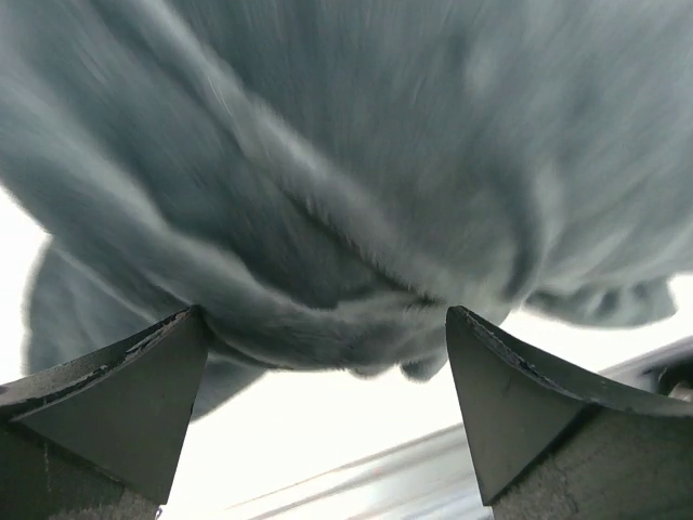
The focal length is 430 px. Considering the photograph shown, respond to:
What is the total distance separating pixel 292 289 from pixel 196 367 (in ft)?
0.136

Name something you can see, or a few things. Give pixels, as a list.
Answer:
- plush folds (347, 217)

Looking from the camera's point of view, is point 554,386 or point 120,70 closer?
point 554,386

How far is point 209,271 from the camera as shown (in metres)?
0.141

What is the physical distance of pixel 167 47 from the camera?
117 mm

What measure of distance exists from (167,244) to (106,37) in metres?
0.060

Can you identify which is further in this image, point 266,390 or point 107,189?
point 266,390

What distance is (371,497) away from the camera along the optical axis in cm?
32.6

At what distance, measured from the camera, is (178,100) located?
0.404 ft

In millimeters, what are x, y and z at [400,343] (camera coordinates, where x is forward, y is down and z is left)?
(177, 33, -23)

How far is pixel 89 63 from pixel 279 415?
9.73 inches

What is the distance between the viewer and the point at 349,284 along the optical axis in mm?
157

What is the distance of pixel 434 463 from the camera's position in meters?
0.338

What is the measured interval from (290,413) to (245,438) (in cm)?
3.5

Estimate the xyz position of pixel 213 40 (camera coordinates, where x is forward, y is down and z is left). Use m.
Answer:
(0.118, -0.063, 0.036)

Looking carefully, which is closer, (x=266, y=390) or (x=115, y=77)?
(x=115, y=77)

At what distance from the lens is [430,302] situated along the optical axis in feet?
0.560

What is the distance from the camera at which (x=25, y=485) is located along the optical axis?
0.065 meters
